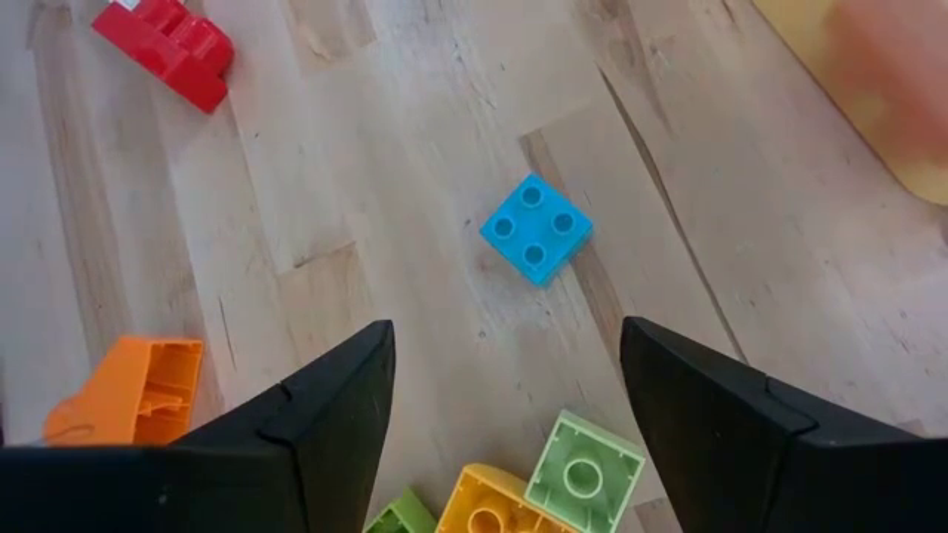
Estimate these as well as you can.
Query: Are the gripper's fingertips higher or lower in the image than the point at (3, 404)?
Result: Higher.
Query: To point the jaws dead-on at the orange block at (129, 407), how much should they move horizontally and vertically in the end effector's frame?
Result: 16.0 cm left / 7.6 cm down.
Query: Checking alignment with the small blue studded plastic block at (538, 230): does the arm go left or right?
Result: Right.
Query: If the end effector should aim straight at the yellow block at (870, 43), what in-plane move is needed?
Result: 14.1 cm right / 7.0 cm up.
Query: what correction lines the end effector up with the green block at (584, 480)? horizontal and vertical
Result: 2.9 cm right / 7.5 cm down.
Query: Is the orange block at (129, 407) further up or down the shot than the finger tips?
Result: Down.
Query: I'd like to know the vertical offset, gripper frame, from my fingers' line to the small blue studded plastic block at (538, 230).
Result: 0.3 cm up.
